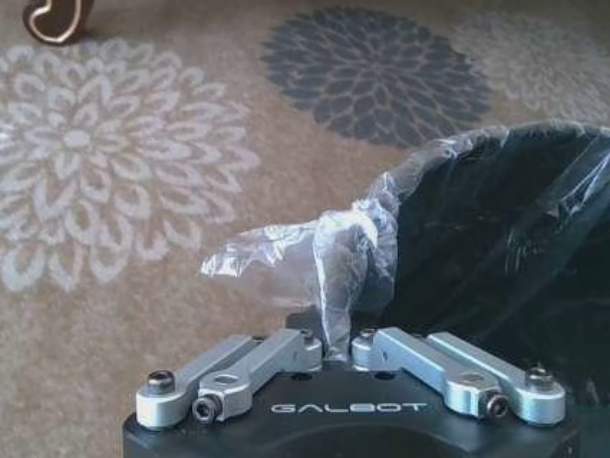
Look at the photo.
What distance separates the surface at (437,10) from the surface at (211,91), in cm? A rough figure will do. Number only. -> 52
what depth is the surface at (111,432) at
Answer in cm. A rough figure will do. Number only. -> 50
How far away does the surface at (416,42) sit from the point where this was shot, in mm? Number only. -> 989
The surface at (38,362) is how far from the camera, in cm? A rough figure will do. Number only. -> 53
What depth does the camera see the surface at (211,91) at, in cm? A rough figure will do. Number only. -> 81
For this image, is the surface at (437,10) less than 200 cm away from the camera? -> Yes
